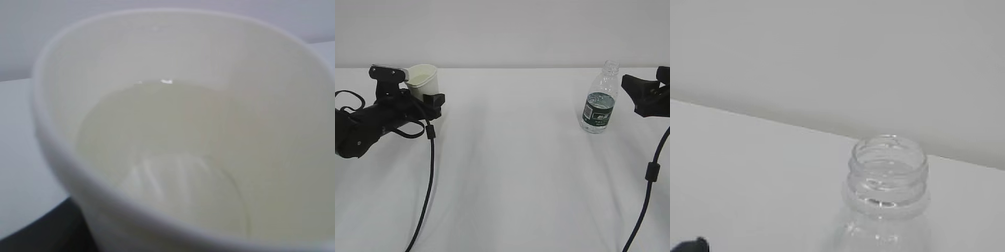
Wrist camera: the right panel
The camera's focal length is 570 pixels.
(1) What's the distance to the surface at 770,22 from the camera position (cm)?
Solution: 53.8 centimeters.
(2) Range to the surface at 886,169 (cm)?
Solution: 21.1 centimeters.
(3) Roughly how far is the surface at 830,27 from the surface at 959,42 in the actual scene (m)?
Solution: 0.117 meters.
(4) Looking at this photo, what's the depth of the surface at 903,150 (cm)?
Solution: 21.9 centimeters.
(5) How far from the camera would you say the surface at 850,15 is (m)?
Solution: 0.506 meters.
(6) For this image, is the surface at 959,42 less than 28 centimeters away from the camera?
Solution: No.
